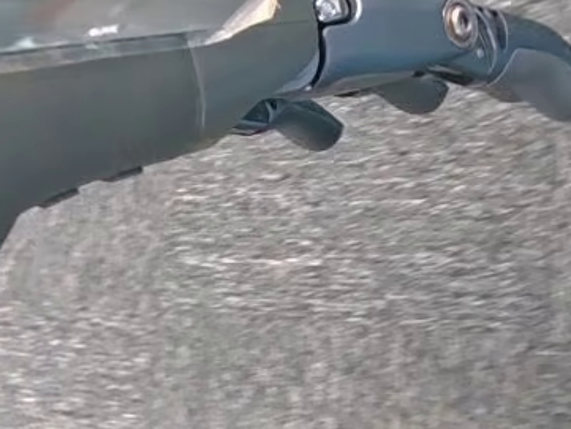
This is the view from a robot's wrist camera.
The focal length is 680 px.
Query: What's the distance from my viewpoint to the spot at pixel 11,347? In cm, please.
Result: Roughly 77.7 centimeters
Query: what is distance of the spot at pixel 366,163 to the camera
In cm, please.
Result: Roughly 61.9 centimeters
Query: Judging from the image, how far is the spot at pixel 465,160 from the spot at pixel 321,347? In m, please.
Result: Roughly 0.205 meters
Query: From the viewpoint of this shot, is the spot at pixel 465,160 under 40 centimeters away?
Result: No
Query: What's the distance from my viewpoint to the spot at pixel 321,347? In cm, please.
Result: Roughly 59.8 centimeters
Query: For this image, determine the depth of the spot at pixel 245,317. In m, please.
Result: Roughly 0.645 meters
